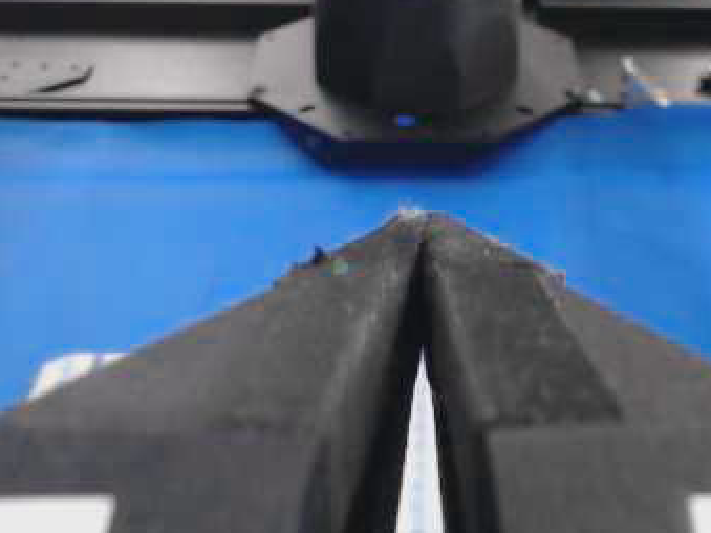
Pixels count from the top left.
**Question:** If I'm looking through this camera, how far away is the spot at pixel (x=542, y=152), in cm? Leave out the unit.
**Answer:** 76.9

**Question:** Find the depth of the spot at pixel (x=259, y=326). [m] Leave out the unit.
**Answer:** 0.118

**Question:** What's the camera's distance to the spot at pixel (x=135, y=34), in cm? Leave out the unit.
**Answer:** 90.9

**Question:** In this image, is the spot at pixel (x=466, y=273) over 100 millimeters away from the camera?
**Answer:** Yes

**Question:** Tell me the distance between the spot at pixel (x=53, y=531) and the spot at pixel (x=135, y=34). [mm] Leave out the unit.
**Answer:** 857

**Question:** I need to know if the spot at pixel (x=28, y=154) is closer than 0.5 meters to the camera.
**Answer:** No

